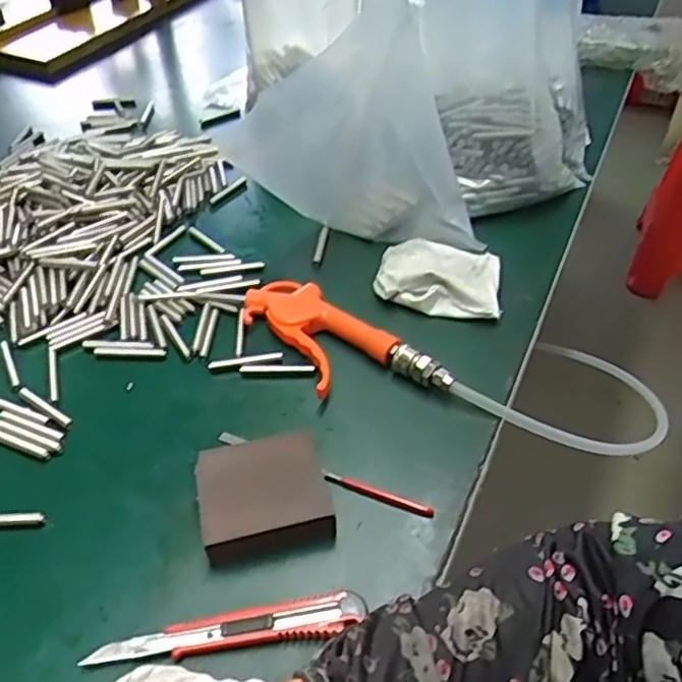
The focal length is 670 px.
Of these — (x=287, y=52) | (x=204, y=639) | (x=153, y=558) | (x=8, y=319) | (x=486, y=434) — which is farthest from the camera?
(x=287, y=52)

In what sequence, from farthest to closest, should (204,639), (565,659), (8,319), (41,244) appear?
1. (41,244)
2. (8,319)
3. (204,639)
4. (565,659)

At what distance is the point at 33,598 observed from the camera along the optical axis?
399mm

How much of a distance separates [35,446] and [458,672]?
329 mm

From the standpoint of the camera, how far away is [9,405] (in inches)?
19.90

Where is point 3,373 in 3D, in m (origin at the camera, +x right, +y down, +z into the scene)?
(-0.270, 0.026, 0.534)

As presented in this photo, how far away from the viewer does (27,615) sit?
0.392 m

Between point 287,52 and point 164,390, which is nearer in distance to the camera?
point 164,390

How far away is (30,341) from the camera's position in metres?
0.562

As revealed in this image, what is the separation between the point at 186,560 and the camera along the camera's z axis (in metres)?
0.410

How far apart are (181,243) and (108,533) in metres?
0.342

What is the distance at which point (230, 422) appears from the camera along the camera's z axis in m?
0.494

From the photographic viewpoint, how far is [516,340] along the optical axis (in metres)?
0.564

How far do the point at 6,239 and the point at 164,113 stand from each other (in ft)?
2.560

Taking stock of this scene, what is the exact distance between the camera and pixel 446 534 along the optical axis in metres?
0.422

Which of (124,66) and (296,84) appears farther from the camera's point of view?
(124,66)

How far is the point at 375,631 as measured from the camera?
13.06 inches

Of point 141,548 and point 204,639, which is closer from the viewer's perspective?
point 204,639

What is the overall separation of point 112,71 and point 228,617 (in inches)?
50.93

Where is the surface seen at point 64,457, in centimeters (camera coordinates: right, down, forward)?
(-19.5, 8.2, 47.0)

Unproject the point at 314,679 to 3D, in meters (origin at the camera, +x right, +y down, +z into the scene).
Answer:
(-0.013, 0.158, 0.312)

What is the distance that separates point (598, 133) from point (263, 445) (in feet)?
2.015

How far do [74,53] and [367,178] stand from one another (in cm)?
66.9
